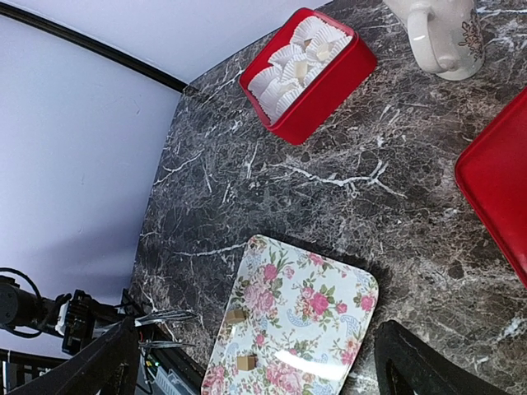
How much left-right adjustment before the fingers are lined up with the red box at pixel (356, 62) in inches? No need to be exact. Tell me briefly.

Estimate: 5 in to the right.

What's the left/right, up/down, in/out move that gets the jaws onto the mug in inches? No need to be exact. Reply in plain English.

6 in to the right, 6 in up and 6 in forward from the fingertips.

To get my fingers lined up with the floral tray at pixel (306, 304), which way and how far do I move sideways in inches? No need to be exact. Tell me briefly.

2 in to the right.

How far forward until the jaws are level with the floral tray in inches? No need to be exact. Tell me briefly.

The floral tray: 7 in.

To center the gripper's aim on the red box at pixel (356, 62), which vertical direction in the camera picture? Answer in a sentence.

Shift up.

Forward gap along the tool axis between gripper tips and the red box at pixel (356, 62) in inches? No need to be exact. Tell me briefly.

Approx. 12 in.

